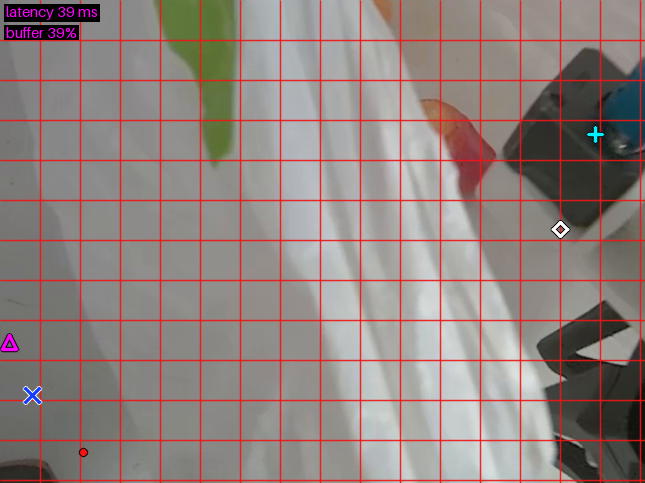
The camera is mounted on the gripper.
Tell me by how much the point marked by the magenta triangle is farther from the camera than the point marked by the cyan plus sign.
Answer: About 174 millimetres
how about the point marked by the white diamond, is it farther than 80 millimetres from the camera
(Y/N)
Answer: Y
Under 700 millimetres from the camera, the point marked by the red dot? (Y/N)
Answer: Y
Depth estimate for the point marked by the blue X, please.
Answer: About 300 millimetres
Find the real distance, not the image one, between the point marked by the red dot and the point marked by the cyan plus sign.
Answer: About 250 millimetres
